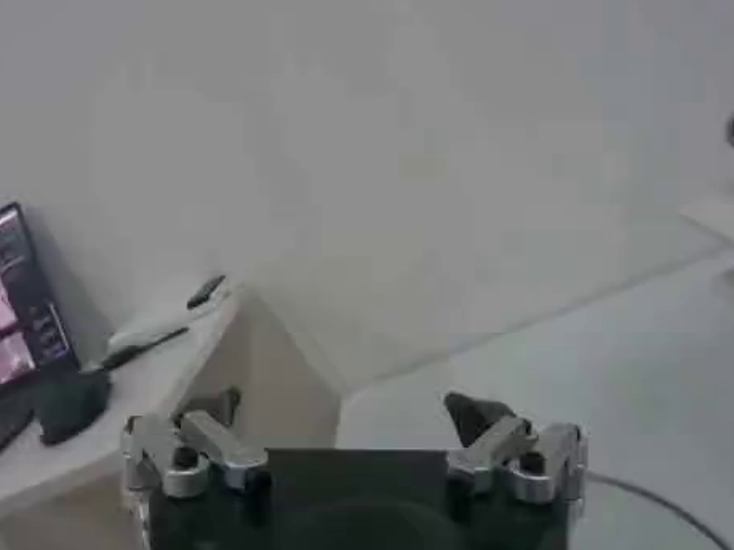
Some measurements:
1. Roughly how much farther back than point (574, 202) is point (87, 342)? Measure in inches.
4.2 inches
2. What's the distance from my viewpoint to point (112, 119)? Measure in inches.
26.0 inches
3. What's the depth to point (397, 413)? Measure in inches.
26.5 inches
